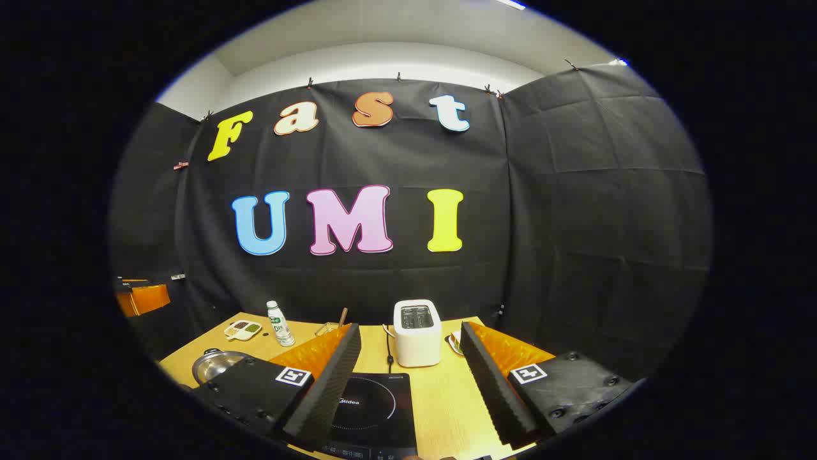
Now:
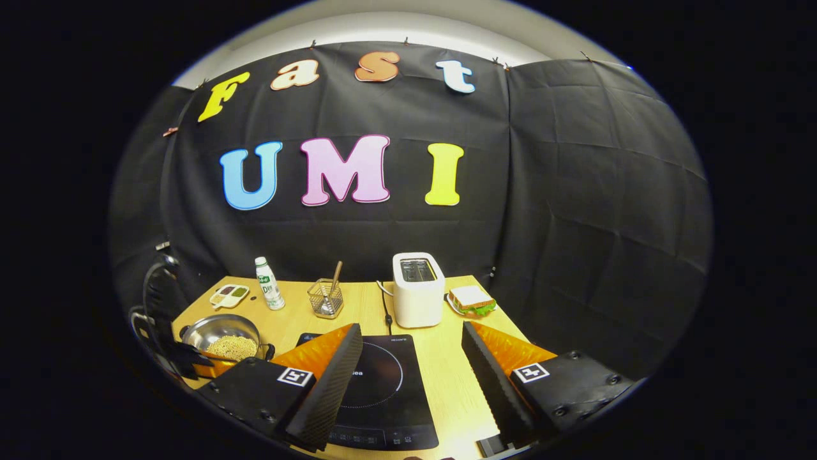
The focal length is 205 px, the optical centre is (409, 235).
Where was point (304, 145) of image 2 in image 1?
[309, 196]
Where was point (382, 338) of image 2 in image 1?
[380, 376]
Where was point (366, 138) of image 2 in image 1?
[367, 189]
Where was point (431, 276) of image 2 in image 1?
[430, 322]
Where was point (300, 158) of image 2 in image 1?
[307, 209]
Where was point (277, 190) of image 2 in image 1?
[287, 239]
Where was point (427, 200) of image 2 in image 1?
[430, 248]
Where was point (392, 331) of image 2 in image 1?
[392, 369]
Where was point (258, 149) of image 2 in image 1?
[267, 198]
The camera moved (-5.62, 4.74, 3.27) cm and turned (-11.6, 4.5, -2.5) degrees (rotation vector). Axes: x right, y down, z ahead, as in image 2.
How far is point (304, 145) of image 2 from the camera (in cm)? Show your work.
Same point in image 1: (309, 196)
Lens distortion: too large to triangulate
Depth ~ 71.9 cm
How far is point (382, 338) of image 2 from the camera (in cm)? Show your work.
Same point in image 1: (380, 376)
Lens distortion: too large to triangulate
Depth ~ 41.9 cm
